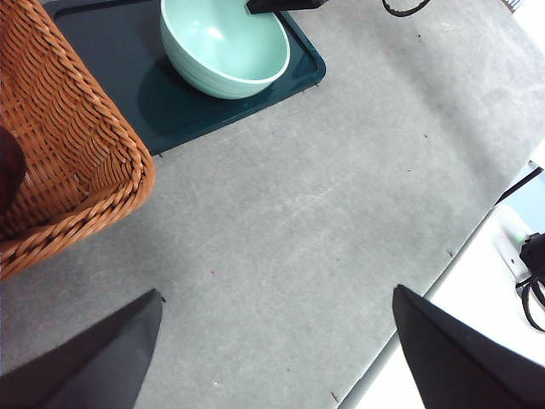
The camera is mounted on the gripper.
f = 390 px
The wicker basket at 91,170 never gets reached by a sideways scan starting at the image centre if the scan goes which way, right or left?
Right

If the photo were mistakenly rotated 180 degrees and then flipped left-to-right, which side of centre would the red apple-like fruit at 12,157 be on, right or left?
Left

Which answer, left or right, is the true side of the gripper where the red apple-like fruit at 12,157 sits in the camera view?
Left

